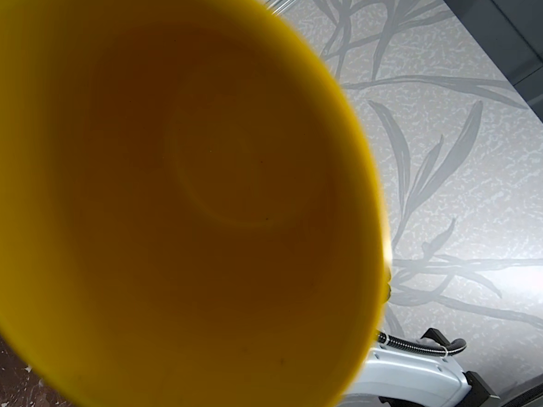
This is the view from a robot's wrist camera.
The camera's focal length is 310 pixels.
Give the depth of point (316, 8) relative to the camera. Round it. Spell it out.
Answer: Eighty-five centimetres.
Depth reading at point (406, 367)? Round it. Spell it out.
Answer: Thirty-six centimetres.
How far off is point (39, 405) from whoever took this picture? Round it. Spell it out.
Answer: Thirty-three centimetres.
Q: distance between point (492, 83) and point (406, 287)? Round it. Spell it out.
Answer: Forty-nine centimetres.
